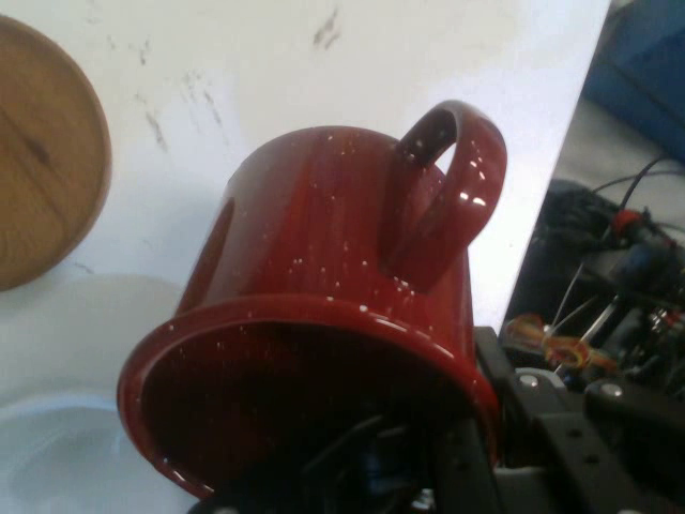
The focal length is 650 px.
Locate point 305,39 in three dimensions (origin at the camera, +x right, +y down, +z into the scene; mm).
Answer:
(-22, -127, 381)

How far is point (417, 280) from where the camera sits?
133mm

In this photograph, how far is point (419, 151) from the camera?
168 millimetres

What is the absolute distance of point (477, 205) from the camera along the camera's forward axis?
12.1cm

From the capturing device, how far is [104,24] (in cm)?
36.7

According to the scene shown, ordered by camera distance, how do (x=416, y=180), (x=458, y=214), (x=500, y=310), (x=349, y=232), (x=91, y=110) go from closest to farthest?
(x=458, y=214)
(x=349, y=232)
(x=416, y=180)
(x=91, y=110)
(x=500, y=310)

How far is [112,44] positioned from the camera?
367 mm

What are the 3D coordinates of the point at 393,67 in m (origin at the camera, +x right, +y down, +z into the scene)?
(0.030, -0.112, 0.387)

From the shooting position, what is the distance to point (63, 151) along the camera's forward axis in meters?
0.350

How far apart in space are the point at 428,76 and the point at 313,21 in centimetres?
7.5

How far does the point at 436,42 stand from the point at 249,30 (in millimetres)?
110

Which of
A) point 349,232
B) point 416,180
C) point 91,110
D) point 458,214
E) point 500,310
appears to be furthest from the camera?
point 500,310

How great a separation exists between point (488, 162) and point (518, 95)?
0.294m

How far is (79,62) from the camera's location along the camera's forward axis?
1.198ft

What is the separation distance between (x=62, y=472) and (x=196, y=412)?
21.9 cm

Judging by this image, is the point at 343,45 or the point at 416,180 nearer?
the point at 416,180

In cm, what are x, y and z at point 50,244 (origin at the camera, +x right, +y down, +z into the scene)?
(-15.6, -0.6, 34.9)

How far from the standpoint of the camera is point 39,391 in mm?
359

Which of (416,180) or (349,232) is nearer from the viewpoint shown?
(349,232)

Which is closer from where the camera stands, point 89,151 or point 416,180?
point 416,180

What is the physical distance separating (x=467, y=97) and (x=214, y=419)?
27.4 cm

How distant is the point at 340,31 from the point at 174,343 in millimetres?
295

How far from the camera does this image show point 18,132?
1.141ft
